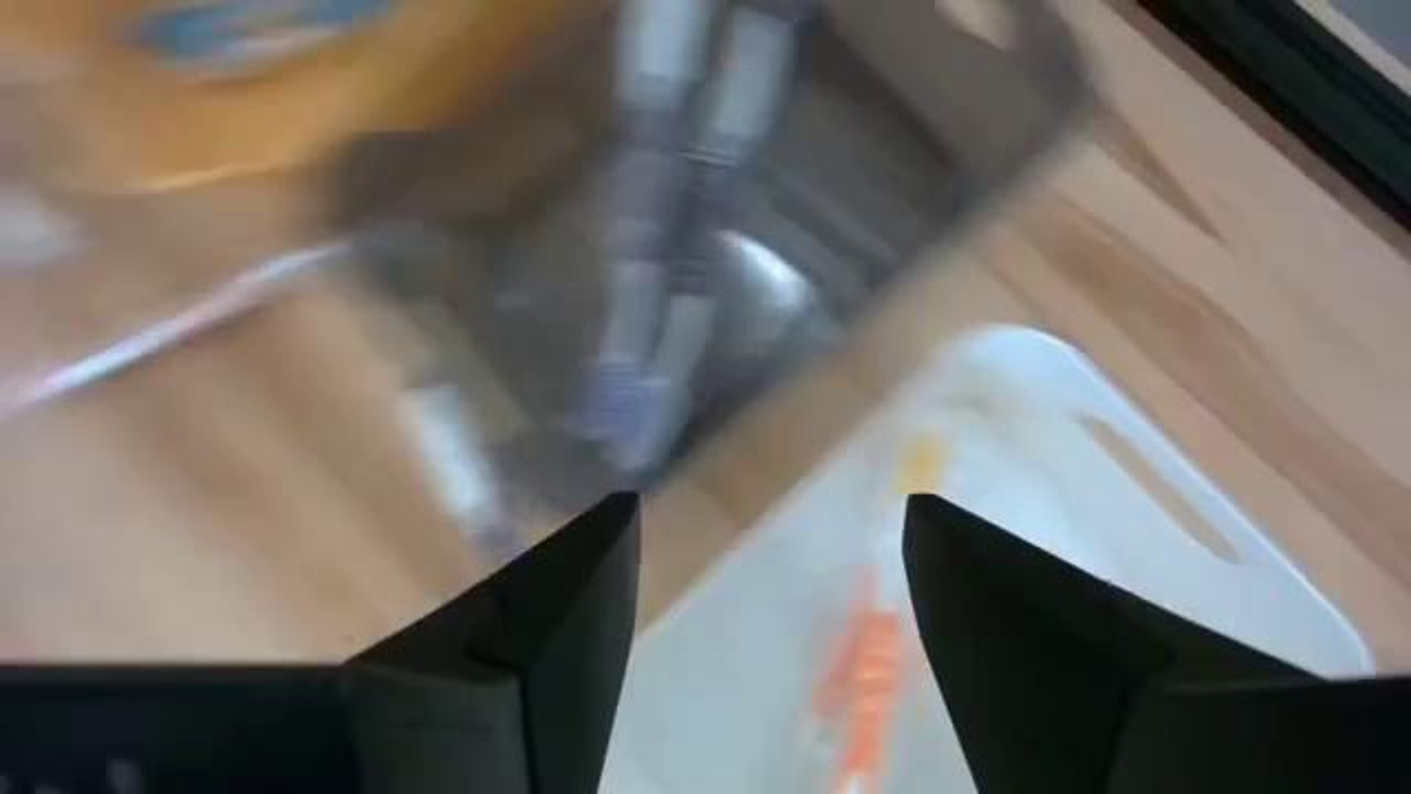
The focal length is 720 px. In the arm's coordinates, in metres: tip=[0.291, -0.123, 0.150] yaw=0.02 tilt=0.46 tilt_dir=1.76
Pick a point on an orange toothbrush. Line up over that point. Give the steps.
Orange toothbrush: at (867, 660)
Spot straight below the gripper: (769, 490)
Offset right in the picture: about 0.035 m
Offset up in the picture: about -0.061 m
Picture right, in the arm's axes = (cos(yaw), sin(yaw)) = (cos(0.02), sin(0.02)) = (1.000, 0.020)
Picture up, in the arm's axes = (-sin(yaw), cos(yaw)) = (-0.020, 1.000)
Move = offset right * picture right + offset up * picture up = 0.035 * (1.000, 0.020) + (-0.061) * (-0.020, 1.000) = (0.036, -0.060) m
Goal = tip + move = (0.291, -0.123) + (0.036, -0.060) = (0.327, -0.183) m
Distance to move = sqrt(0.036^2 + (-0.060)^2) = 0.070 m
Already lined up (within 0.02 m)? 0.070 >= 0.02, so no
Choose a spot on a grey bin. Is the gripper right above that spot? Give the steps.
Grey bin: at (728, 199)
Spot straight below the gripper: (769, 490)
Offset right in the picture: about -0.015 m
Offset up in the picture: about 0.107 m
Picture right, in the arm's axes = (cos(yaw), sin(yaw)) = (cos(0.02), sin(0.02)) = (1.000, 0.020)
Picture up, in the arm's axes = (-sin(yaw), cos(yaw)) = (-0.020, 1.000)
Move = offset right * picture right + offset up * picture up = -0.015 * (1.000, 0.020) + 0.107 * (-0.020, 1.000) = (-0.017, 0.107) m
Goal = tip + move = (0.291, -0.123) + (-0.017, 0.107) = (0.274, -0.016) m
Distance to move = sqrt((-0.017)^2 + 0.107^2) = 0.108 m
Lined up (within 0.02 m)? 0.108 >= 0.02, so no
